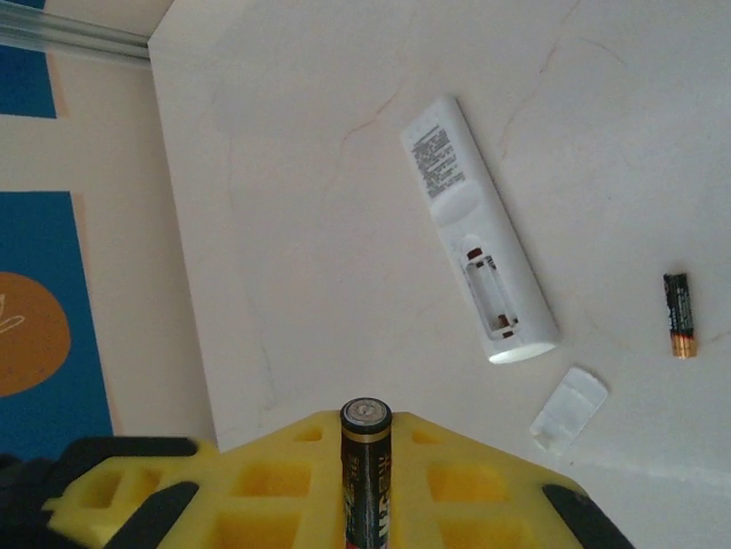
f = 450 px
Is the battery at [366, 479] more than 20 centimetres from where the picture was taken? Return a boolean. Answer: false
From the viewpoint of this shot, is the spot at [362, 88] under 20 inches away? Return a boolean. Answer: true
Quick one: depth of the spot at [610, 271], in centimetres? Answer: 25.3 centimetres
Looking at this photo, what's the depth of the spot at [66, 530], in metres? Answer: 0.114 metres
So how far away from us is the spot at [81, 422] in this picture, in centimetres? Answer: 62.5 centimetres
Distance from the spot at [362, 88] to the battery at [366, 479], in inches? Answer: 13.7 inches
